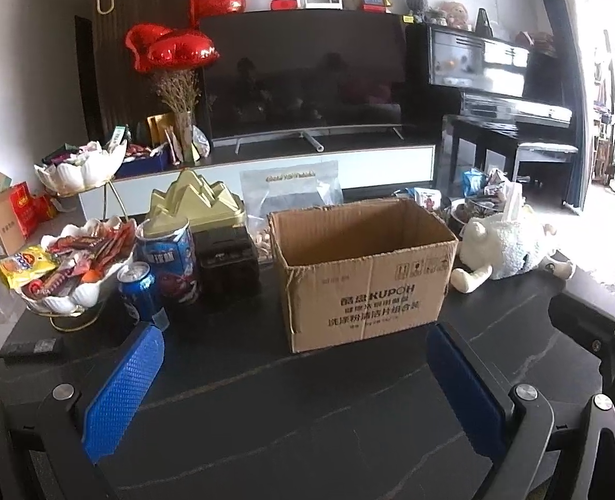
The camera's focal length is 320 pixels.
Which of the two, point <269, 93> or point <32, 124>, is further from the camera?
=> Point <32, 124>.
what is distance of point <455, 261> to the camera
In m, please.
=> Roughly 0.61 m.
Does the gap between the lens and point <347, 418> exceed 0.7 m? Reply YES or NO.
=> NO.
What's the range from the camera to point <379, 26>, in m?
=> Roughly 1.47 m.
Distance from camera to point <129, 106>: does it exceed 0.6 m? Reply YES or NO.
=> YES.
